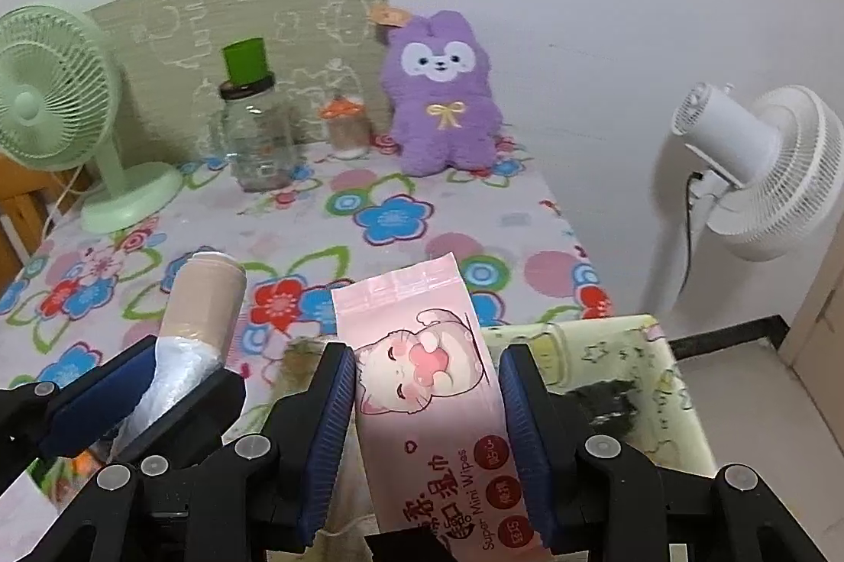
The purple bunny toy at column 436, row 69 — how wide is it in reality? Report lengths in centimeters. 12.3 cm.
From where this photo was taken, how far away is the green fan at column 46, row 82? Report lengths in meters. 0.372 m.
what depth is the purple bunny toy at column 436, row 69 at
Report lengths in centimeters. 55.2 cm.
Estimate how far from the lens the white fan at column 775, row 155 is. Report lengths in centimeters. 53.4 cm.
